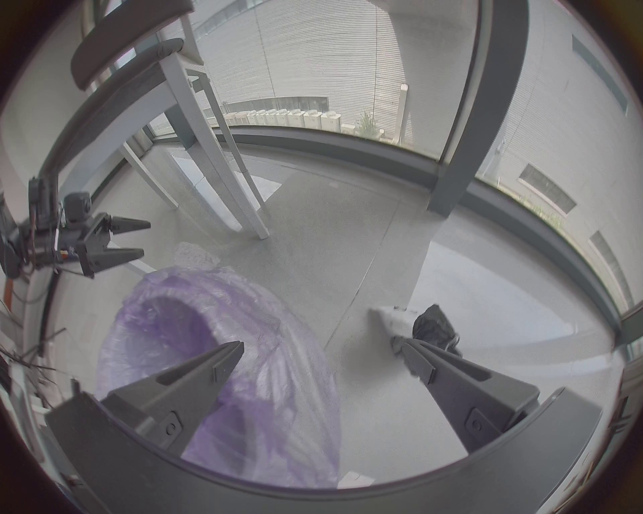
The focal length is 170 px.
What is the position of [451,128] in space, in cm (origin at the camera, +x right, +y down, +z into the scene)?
(33.7, -33.2, 31.2)

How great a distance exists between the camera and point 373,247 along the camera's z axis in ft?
1.305

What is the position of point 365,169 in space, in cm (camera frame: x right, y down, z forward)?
(14.8, -29.0, 52.2)

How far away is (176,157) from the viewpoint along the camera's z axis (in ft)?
2.677

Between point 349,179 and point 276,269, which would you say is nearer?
point 276,269

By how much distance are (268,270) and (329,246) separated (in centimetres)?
15.3

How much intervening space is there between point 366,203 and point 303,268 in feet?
0.806

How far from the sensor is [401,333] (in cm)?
26.0

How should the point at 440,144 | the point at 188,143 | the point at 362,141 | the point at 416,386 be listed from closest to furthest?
the point at 416,386 < the point at 440,144 < the point at 362,141 < the point at 188,143

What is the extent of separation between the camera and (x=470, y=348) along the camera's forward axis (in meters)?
0.267

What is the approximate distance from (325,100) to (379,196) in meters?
0.386

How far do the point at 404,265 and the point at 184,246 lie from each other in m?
0.630

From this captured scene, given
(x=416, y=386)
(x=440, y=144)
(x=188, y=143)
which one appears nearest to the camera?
(x=416, y=386)

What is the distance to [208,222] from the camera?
1.612 ft

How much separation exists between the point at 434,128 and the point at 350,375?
0.643 m

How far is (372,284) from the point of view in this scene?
0.365 m

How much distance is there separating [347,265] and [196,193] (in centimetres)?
65.0

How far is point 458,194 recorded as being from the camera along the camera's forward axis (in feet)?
1.111

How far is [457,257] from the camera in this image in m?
0.361

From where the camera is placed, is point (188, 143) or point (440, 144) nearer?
point (440, 144)

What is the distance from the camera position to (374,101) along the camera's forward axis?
15.07 inches

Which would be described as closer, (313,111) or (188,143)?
(313,111)

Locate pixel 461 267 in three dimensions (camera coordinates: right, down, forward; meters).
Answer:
(0.341, 0.024, 0.348)
